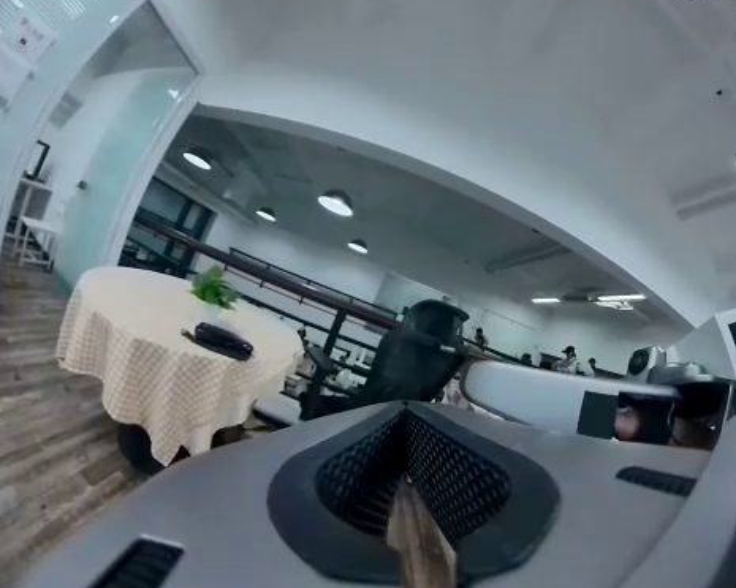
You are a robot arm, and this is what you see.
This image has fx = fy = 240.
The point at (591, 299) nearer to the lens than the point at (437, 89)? no
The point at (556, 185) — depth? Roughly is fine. approximately 1.5 meters
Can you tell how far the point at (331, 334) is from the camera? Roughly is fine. approximately 1.6 meters
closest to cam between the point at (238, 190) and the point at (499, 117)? the point at (499, 117)
